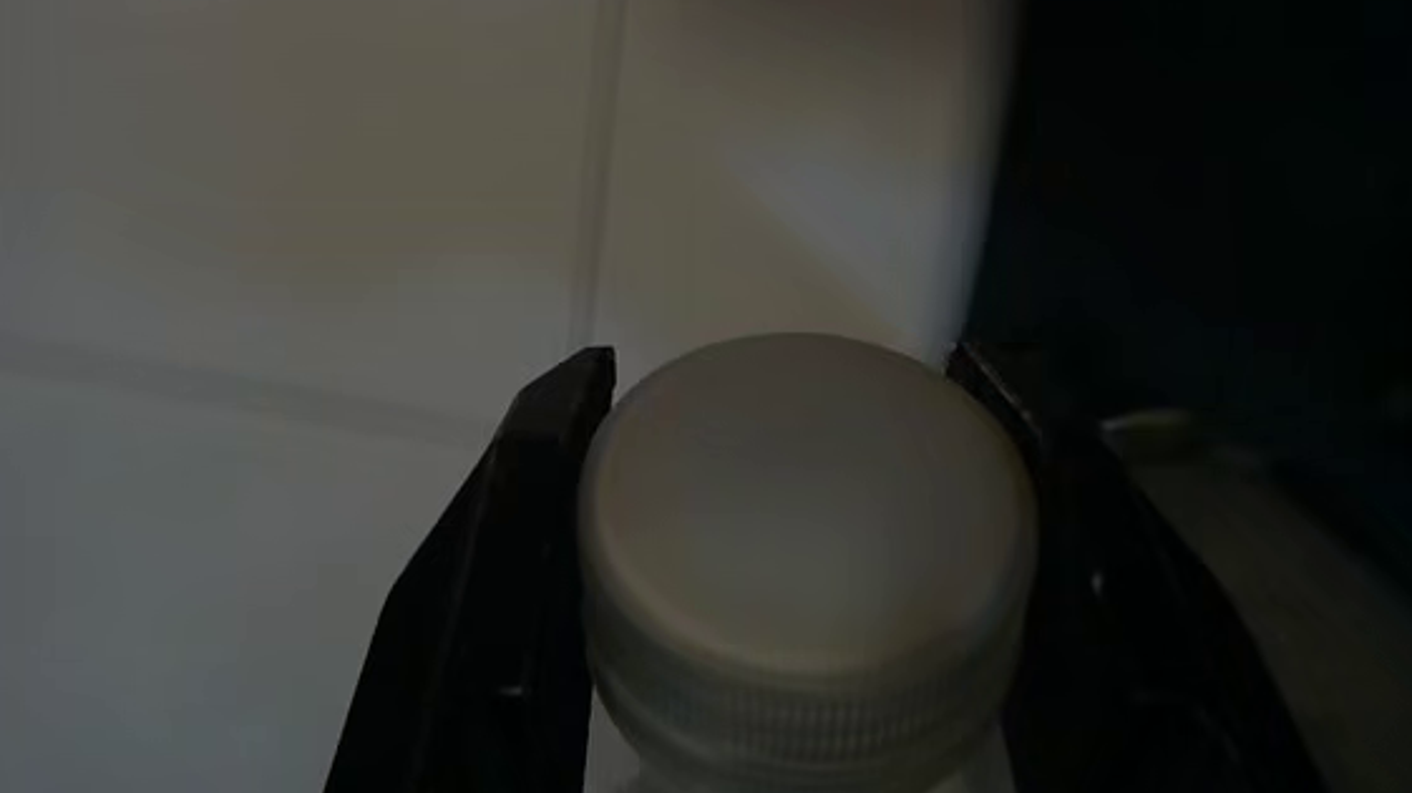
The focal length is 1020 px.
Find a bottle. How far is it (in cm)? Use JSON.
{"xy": [806, 509], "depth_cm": 7.6}
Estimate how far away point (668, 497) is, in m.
0.08
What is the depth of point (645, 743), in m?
0.07
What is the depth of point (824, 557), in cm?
7.3
